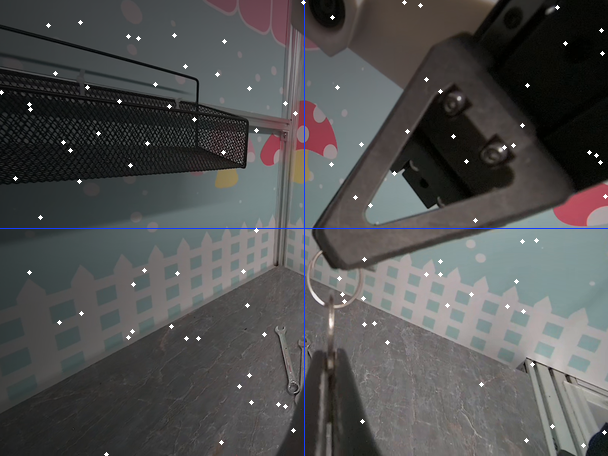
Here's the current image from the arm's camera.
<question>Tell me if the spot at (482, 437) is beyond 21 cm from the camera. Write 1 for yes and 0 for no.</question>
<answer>1</answer>
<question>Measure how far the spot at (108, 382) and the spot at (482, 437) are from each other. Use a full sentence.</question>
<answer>A string stretched from the spot at (108, 382) to the spot at (482, 437) would measure 61.8 cm.</answer>
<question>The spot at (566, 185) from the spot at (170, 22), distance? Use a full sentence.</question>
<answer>The 3D distance between the spot at (566, 185) and the spot at (170, 22) comes to 64.1 cm.</answer>
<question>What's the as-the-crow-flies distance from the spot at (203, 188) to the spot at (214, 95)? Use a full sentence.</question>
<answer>Going straight from the spot at (203, 188) to the spot at (214, 95) covers 20.1 cm.</answer>
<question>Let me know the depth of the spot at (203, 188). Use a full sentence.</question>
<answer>Seen from the camera, the spot at (203, 188) lies at a depth of 63.6 cm.</answer>
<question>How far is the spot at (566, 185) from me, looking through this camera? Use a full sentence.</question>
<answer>From the viewpoint of this photo, the spot at (566, 185) is 7.2 cm away.</answer>
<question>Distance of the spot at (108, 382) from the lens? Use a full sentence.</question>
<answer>Measured from the camera, the spot at (108, 382) is 45.9 cm away.</answer>
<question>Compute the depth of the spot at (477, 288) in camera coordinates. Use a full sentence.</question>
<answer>Looking through the camera, the spot at (477, 288) is about 58.2 cm away.</answer>
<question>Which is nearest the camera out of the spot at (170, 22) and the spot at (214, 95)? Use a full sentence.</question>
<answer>Weighing the spot at (170, 22) against the spot at (214, 95) for camera distance, the nearer is the spot at (170, 22).</answer>
